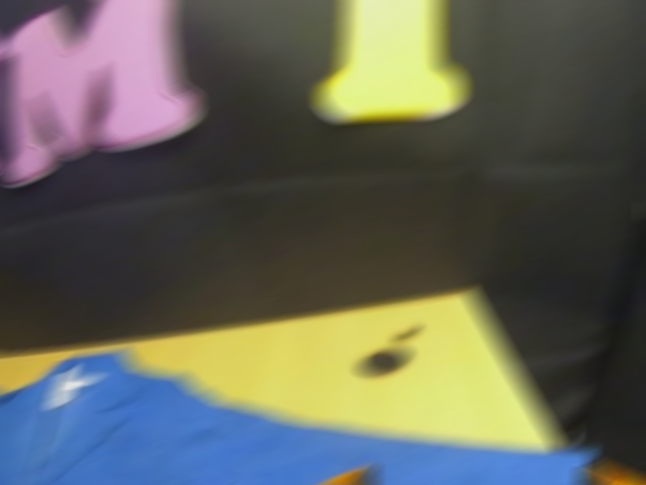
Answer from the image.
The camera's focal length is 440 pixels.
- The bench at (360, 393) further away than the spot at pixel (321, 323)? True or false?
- false
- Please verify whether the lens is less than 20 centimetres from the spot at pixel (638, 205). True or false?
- false
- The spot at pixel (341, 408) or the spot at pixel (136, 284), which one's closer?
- the spot at pixel (341, 408)
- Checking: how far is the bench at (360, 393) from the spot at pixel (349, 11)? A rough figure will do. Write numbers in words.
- fifty-one centimetres
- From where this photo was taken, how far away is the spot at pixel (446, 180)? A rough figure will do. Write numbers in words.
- fifty-five centimetres
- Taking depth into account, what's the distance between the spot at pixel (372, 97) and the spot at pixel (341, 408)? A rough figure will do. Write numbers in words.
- forty-one centimetres
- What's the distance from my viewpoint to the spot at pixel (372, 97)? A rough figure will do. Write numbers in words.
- fifty-one centimetres
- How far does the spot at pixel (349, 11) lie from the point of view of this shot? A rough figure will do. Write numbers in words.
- forty-seven centimetres
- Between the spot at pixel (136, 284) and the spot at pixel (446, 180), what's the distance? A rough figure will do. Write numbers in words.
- forty-nine centimetres
